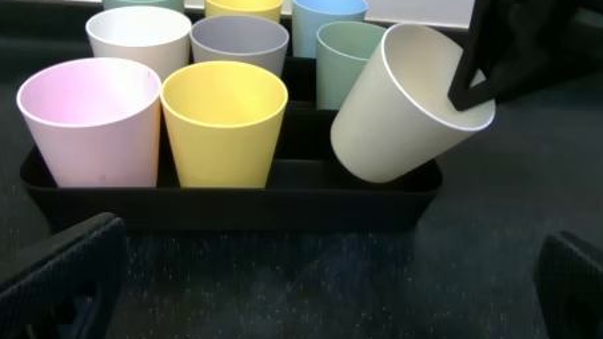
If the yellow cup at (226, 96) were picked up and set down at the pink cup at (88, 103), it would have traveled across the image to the left.
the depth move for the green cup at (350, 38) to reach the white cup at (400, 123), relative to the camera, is closer
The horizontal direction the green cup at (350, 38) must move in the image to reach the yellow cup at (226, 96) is left.
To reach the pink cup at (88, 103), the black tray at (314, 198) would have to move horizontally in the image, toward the left.
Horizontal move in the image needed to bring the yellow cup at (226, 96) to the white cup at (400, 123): right.
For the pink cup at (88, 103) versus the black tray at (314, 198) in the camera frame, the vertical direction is up.
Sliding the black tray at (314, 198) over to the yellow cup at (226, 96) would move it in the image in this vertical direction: up.
